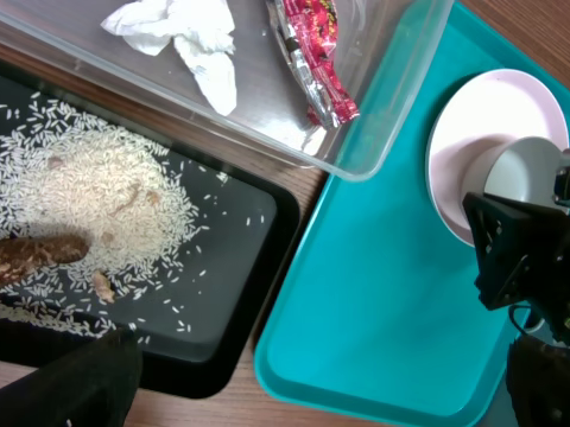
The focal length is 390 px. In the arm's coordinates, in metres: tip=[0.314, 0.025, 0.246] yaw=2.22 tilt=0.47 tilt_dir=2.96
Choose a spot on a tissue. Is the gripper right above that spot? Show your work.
Tissue: at (149, 21)
Where the gripper would land: (220, 213)
Error right in the picture ≈ -0.046 m
Error up in the picture ≈ 0.136 m
Picture right, in the arm's axes = (cos(yaw), sin(yaw)) = (cos(2.22), sin(2.22)) = (-0.605, 0.797)
Picture up, in the arm's axes = (-sin(yaw), cos(yaw)) = (-0.797, -0.605)
Move = error right × picture right + error up × picture up = -0.046 × (-0.605, 0.797) + 0.136 × (-0.797, -0.605) = (-0.081, -0.119) m
Target = tip + move = (0.314, 0.025) + (-0.081, -0.119) = (0.233, -0.094) m
Distance to move = √((-0.081)² + (-0.119)²) = 0.144 m
Lined up (within 0.02 m)? 0.144 ≥ 0.02, so no
